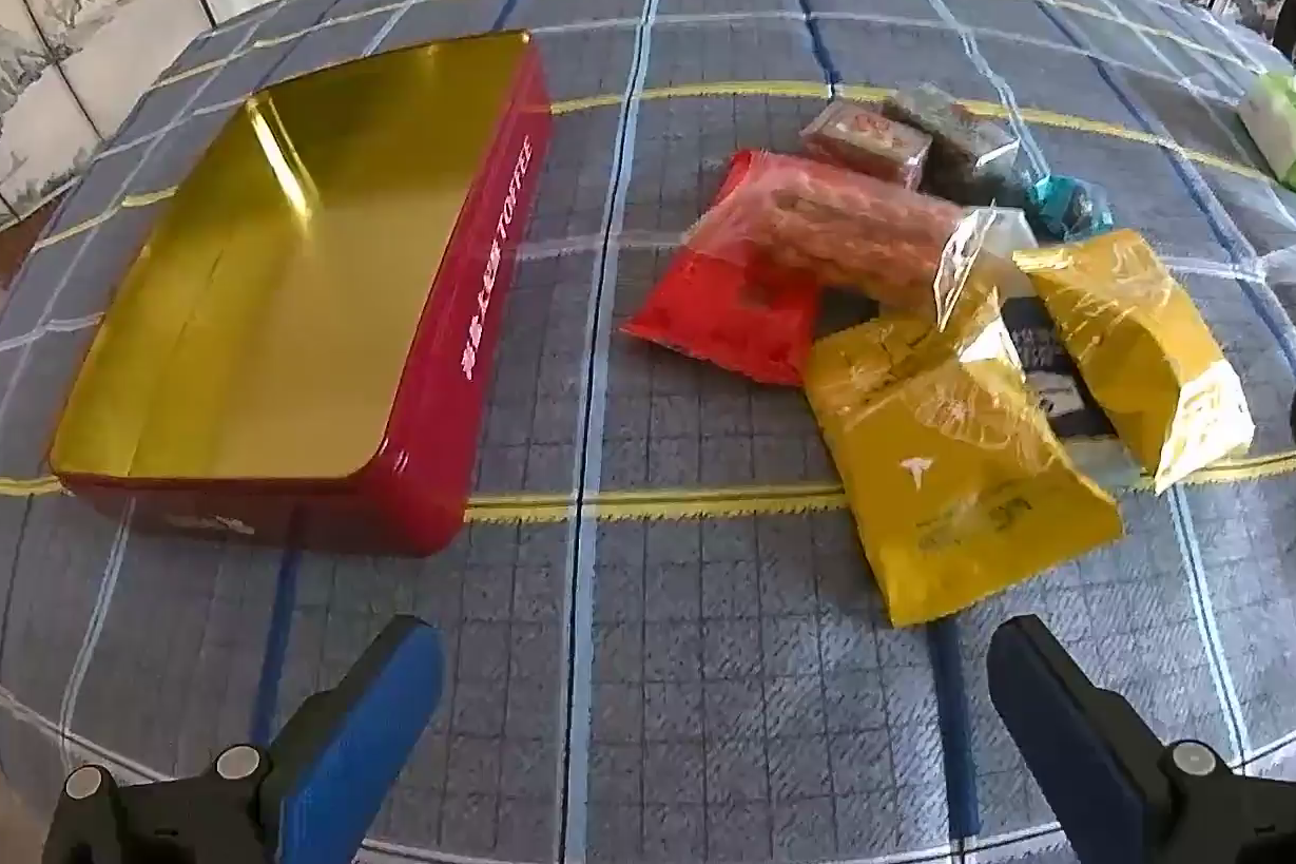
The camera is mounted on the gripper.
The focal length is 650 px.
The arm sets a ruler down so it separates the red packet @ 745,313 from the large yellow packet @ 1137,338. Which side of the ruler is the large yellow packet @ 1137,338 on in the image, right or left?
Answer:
right
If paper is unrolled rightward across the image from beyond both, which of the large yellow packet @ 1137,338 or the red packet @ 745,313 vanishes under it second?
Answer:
the large yellow packet
